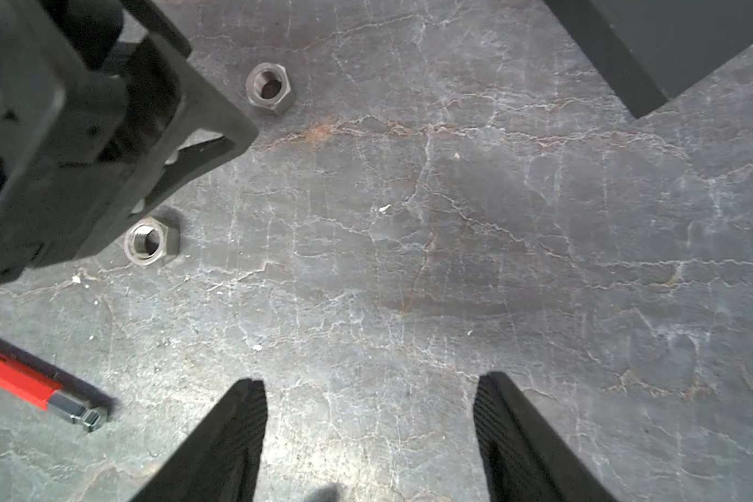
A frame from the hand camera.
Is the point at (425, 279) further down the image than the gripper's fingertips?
no
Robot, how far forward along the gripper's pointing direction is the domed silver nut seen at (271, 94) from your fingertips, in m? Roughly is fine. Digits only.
0.15
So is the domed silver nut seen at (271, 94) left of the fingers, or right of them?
left
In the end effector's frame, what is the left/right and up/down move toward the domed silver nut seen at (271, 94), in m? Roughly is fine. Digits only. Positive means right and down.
-0.06, -0.04
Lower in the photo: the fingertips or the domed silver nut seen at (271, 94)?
the fingertips
